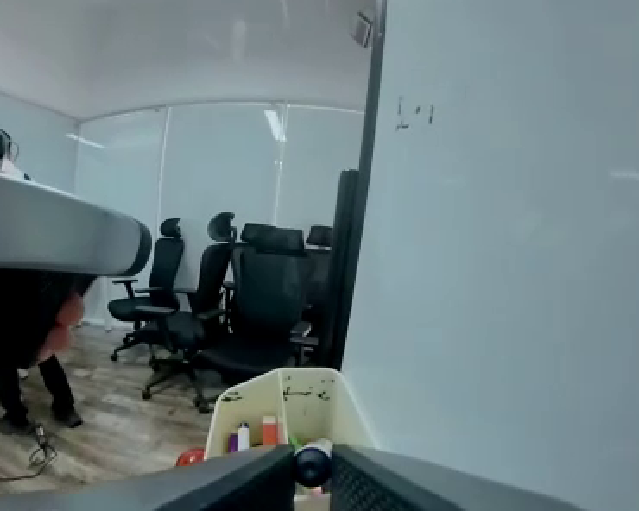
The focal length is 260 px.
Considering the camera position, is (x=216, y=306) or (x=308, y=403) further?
(x=216, y=306)

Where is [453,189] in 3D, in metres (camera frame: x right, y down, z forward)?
(0.055, -0.029, 0.105)

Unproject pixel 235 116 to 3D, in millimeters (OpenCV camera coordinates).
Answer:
(-704, -1237, 2199)

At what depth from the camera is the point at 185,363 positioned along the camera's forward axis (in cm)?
148.4

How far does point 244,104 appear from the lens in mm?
2191

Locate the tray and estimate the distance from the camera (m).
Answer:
(310,396), 0.200 m

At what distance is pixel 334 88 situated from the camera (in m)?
2.202

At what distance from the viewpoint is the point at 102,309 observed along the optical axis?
2.078m

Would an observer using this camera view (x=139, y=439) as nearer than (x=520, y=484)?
No

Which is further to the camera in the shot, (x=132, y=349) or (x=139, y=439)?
(x=132, y=349)

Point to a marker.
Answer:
(310, 466)

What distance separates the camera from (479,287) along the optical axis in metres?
0.084

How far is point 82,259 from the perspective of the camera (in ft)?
0.267

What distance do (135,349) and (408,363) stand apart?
2377 millimetres

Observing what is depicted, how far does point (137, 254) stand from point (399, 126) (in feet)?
0.526

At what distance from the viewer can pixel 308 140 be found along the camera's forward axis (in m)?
2.236

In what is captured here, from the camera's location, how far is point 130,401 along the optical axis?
1.195 m

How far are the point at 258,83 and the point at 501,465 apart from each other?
270.7 cm

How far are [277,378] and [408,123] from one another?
205 mm
